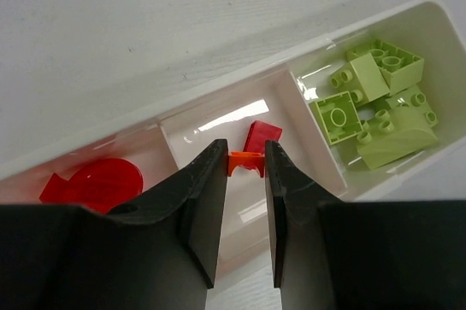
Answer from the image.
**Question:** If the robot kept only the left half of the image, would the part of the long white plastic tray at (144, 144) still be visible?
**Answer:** yes

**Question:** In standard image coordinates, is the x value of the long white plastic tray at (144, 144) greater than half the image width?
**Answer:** no

